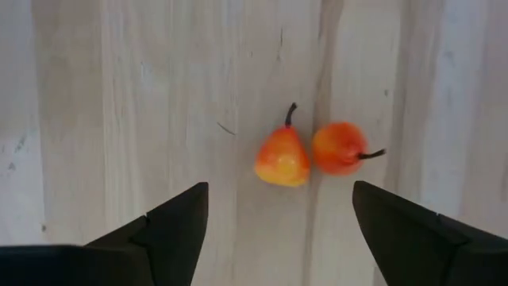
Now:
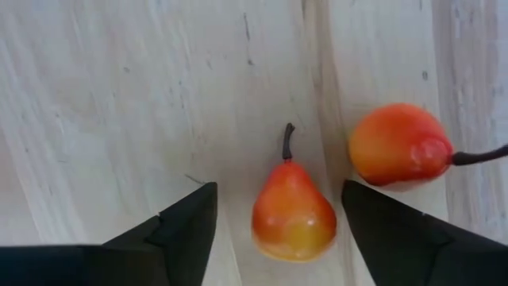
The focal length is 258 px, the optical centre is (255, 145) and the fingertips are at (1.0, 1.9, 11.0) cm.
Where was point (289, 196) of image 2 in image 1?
[283, 145]
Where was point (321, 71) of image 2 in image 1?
[322, 77]
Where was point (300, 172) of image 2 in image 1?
[293, 135]
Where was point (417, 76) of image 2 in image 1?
[381, 92]
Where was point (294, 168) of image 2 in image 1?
[290, 131]
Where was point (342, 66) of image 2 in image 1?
[336, 77]
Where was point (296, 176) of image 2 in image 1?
[290, 136]
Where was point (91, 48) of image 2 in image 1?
[178, 26]
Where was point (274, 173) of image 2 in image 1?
[277, 132]
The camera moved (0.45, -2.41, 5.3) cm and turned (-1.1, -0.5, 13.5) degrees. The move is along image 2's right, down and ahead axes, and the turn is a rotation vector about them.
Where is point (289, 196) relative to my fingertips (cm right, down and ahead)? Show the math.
Match in image 1: (283, 145)
Lens distortion: small
With the camera's turn undone = (283, 145) rotated by (1.1, 0.5, -13.5) degrees = (284, 133)
Shift in y = 133 − 196 = -63 px
Pixels from centre = 133 − 145 = -12 px
Depth = (focal length × move down − pixels from centre × move ahead) / shift = (258 × (-2.41) − (-12) × 5.3) / (-63) = (-621.78 − (-63.6)) / (-63) = -558.18 / (-63) = 8.9 cm
Right of the camera = (x − centre x) × depth / focal length = (289 − 255) × 8.9 / 258 = 1.2 cm
Down from the camera = (y − centre y) × depth / focal length = (196 − 145) × 8.9 / 258 = 1.8 cm
From the fingertips = (right, down, depth) − fingertips = (1.2, 1.8, 8.9) − (1.0, 1.9, 11.0) = (0.2, -0.1, -2.1) cm
Between the fingers? yes
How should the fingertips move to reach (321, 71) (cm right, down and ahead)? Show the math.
Match in image 1: (322, 77)
Lens distortion: small, but the parallax is too slight for a reliable depth
Estimated depth ≈ 10.0 cm
Right of the camera = (x − centre x) × depth / focal length = (321 − 255) × 10.0 / 258 = 2.6 cm
Down from the camera = (y − centre y) × depth / focal length = (71 − 145) × 10.0 / 258 = -2.9 cm
From the fingertips = (right, down, depth) − fingertips = (2.6, -2.9, 10.0) − (1.0, 1.9, 11.0) = (1.6, -4.8, -1.0) cm
Between the fingers? no
